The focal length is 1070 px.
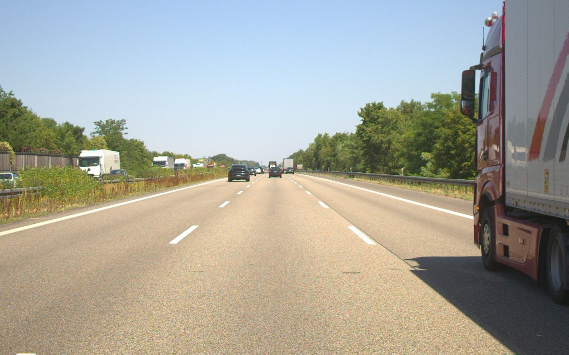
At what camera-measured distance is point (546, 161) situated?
12.0 meters

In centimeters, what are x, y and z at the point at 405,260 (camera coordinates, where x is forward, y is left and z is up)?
(1624, -183, -126)

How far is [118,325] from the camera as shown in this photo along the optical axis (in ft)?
31.9

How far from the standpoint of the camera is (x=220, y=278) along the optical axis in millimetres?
13677

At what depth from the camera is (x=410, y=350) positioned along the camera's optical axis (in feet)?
28.4

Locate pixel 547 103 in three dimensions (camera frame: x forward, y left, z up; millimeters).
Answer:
(11904, -2924, 816)

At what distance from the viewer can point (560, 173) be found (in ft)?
37.1

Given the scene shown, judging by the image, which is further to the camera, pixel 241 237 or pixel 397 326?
pixel 241 237

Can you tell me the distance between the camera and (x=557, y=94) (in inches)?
452

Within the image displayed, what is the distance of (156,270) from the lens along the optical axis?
47.9 ft

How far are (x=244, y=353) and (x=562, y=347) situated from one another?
8.54ft

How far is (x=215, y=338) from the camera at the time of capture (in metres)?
9.08

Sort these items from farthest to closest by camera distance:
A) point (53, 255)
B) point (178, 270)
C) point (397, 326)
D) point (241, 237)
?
point (241, 237)
point (53, 255)
point (178, 270)
point (397, 326)

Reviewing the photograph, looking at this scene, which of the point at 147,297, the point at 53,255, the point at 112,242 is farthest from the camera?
the point at 112,242

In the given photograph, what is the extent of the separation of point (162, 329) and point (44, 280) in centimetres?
452

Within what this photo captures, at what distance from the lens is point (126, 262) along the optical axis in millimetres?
15577

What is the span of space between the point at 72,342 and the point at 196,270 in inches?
239

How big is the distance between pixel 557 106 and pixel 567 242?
1.44m

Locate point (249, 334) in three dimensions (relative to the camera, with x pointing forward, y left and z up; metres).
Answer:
(9.18, 0.30, -1.34)

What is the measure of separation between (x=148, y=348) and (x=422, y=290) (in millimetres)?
4833

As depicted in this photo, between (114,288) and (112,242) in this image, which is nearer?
(114,288)

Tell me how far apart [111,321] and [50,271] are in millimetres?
4825

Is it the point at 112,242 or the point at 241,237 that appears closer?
the point at 112,242
